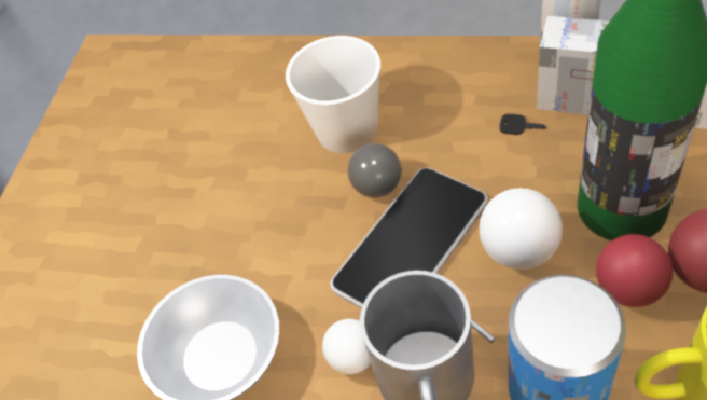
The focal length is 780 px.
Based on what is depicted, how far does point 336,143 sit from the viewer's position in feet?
2.45

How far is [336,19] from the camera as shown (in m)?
2.21

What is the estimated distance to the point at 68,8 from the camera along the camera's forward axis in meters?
2.45

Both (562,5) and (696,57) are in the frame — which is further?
(562,5)

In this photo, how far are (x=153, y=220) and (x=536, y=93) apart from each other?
39.4 cm

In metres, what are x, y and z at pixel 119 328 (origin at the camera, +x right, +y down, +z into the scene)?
(-0.206, 0.113, 0.682)

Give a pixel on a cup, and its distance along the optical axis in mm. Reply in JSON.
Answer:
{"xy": [337, 80], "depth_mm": 770}

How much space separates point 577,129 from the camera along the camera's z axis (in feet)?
2.41

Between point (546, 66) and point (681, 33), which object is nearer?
point (681, 33)

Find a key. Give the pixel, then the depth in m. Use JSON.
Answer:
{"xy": [516, 124], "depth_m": 0.745}

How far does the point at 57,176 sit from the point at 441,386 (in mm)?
477

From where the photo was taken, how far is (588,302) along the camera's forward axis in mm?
506

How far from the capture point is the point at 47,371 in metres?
0.67

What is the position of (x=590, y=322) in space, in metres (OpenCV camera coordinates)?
(0.152, 0.079, 0.498)

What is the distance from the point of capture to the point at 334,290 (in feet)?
2.17

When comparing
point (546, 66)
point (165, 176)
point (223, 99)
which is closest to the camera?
point (546, 66)

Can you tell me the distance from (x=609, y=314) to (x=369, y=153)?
0.885ft

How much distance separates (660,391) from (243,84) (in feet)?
1.70

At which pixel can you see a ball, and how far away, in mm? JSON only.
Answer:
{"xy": [374, 170], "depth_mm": 686}

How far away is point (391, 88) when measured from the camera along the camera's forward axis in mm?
804
